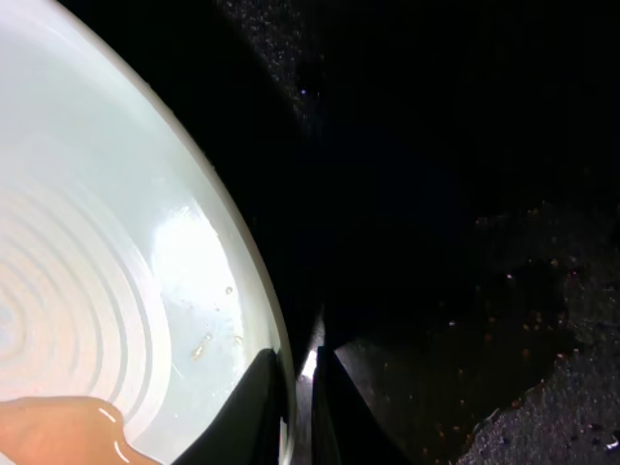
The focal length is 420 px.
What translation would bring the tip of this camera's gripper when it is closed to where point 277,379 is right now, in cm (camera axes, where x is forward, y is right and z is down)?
(-1.3, -0.2, -0.6)

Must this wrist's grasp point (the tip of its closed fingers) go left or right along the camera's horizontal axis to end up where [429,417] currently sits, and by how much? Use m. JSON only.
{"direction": "right", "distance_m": 0.033}

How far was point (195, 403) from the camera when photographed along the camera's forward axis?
0.347ft

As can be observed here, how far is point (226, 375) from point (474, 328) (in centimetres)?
5.9

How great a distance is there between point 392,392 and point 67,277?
0.084m

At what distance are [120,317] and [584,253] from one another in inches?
4.04

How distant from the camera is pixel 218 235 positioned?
0.091 meters

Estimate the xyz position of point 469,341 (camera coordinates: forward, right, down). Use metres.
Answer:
(0.094, 0.035, 0.024)

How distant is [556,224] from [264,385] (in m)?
0.063

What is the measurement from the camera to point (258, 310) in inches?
3.74

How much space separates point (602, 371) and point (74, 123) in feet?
0.407

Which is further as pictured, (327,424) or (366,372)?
(366,372)

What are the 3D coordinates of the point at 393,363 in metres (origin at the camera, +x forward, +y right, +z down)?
(0.099, 0.019, 0.031)

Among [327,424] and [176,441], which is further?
[176,441]

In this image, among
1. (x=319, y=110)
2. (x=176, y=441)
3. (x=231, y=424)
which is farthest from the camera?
(x=176, y=441)

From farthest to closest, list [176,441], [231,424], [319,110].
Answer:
[176,441] > [319,110] > [231,424]

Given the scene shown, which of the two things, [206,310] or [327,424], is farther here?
[206,310]

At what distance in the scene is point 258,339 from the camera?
9.7 cm

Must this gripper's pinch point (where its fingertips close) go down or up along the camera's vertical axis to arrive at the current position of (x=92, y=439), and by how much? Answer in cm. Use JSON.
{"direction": "down", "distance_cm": 2.5}

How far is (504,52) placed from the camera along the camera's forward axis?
0.246 ft

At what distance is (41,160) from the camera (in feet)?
0.298

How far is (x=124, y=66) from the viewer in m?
0.081

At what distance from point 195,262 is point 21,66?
0.055 m

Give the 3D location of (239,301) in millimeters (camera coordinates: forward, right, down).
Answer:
(95, -16, 16)

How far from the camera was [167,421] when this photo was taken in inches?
4.30

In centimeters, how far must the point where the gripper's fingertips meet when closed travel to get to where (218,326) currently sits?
2.1

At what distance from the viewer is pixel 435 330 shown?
9.4 centimetres
